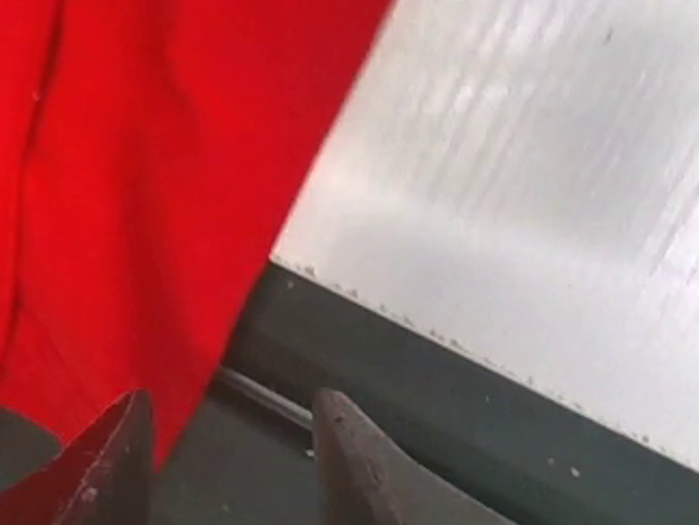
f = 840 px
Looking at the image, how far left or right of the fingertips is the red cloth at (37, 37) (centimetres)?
4.5 centimetres left, approximately.

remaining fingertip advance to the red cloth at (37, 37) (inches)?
Estimated 3.5 inches.

